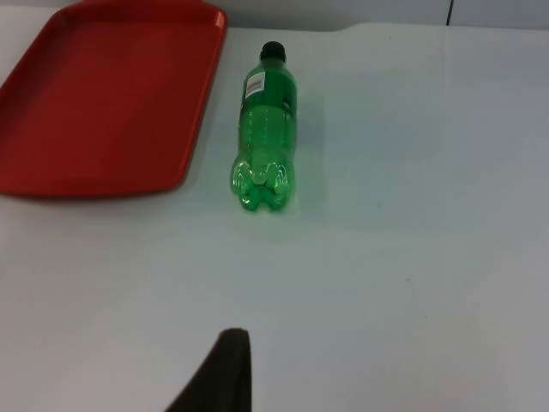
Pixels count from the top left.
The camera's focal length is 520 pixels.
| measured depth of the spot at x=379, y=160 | 547 mm |
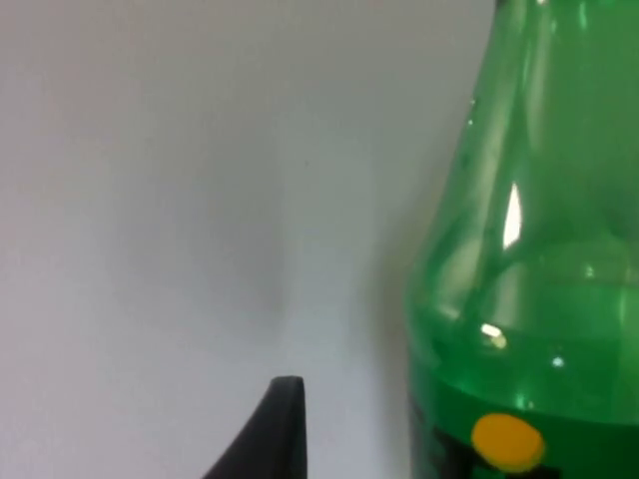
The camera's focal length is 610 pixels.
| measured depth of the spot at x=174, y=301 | 144 mm |
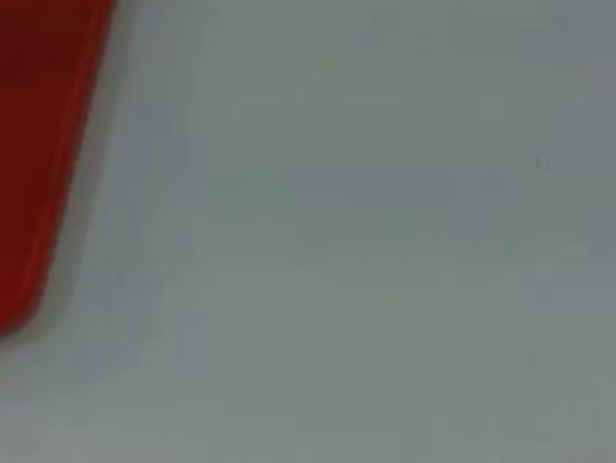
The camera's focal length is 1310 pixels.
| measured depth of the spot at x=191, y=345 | 524 mm |
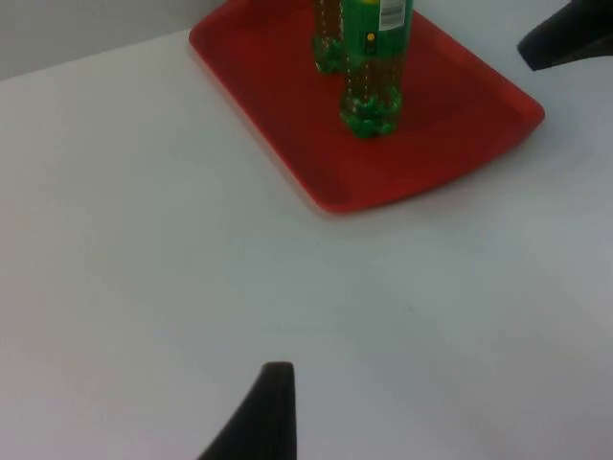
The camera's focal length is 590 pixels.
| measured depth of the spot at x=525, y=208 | 524 mm |
